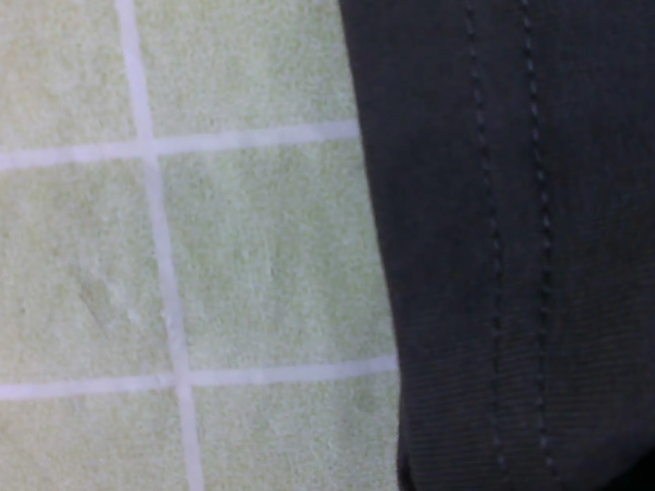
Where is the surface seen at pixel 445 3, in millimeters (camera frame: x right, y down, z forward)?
(15, -32, 94)

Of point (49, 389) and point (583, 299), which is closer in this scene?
point (583, 299)

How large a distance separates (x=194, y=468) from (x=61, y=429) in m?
0.024

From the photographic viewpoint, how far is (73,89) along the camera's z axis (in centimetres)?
11.2

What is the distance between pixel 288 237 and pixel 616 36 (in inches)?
2.19

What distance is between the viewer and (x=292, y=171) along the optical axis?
11.4 centimetres

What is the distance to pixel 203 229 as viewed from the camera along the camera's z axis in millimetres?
117

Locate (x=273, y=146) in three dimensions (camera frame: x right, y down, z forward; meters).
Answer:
(-0.009, -0.015, 0.113)

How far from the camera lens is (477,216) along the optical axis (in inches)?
3.68

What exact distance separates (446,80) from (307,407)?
6.0 centimetres

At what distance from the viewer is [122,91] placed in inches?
4.42

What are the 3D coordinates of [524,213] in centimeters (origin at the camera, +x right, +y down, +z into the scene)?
(2.5, -0.4, 9.2)

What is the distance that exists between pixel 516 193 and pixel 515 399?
0.026 m

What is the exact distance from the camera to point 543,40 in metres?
0.092

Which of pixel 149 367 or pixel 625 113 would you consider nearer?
pixel 625 113

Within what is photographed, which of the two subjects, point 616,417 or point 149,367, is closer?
point 616,417

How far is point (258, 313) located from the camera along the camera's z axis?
119 millimetres

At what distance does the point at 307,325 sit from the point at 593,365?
0.046m

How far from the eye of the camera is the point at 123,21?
0.360 feet

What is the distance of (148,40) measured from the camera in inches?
4.34
